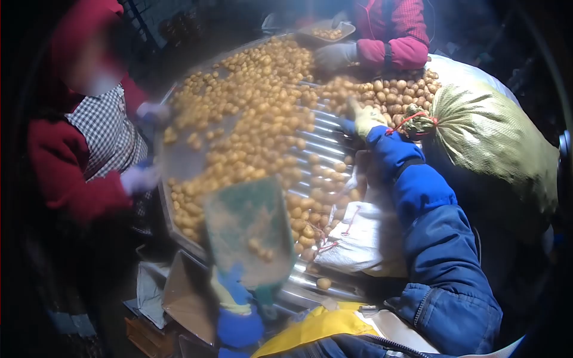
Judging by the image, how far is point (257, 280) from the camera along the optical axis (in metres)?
0.357

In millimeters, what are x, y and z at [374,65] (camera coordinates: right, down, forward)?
(260, -361, 465)

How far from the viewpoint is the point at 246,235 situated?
16.51 inches

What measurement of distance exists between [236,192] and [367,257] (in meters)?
0.323

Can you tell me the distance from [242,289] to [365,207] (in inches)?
13.15

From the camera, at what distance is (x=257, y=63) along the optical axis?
65.8 centimetres

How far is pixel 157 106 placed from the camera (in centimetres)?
55.5

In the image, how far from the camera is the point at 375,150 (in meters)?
0.368

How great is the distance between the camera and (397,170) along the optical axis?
1.009ft

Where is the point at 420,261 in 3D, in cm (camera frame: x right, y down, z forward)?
(16.2, 10.6, 17.5)

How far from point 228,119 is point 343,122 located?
1.322 ft

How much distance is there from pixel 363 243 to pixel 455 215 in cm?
21.9

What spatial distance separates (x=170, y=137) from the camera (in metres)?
0.583

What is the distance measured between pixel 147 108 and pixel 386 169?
0.815m

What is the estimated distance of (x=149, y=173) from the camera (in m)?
0.410

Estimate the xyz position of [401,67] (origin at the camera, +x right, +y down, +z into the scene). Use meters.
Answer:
(0.330, -0.339, 0.412)

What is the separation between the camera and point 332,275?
1.362 feet

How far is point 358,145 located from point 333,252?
29.3cm
